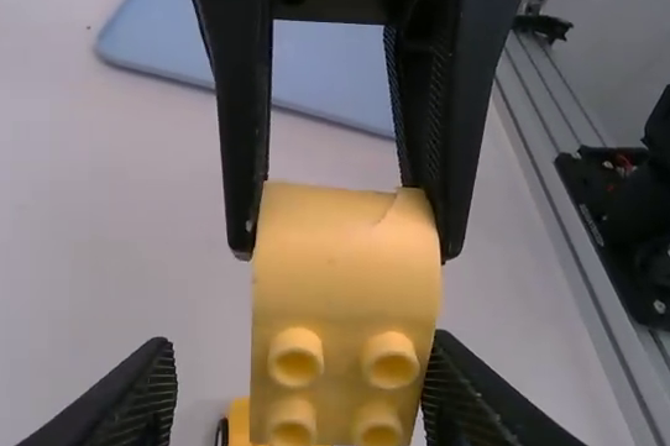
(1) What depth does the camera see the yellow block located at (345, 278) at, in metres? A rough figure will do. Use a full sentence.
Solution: The distance from the camera to the yellow block located at (345, 278) is 0.08 metres.
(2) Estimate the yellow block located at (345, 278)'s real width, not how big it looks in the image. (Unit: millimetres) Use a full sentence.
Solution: A gripper closing on the yellow block located at (345, 278) needs an opening of about 32 millimetres.
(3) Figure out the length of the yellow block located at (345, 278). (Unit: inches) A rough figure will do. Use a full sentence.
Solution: At its longest, the yellow block located at (345, 278) measures roughly 2 inches.
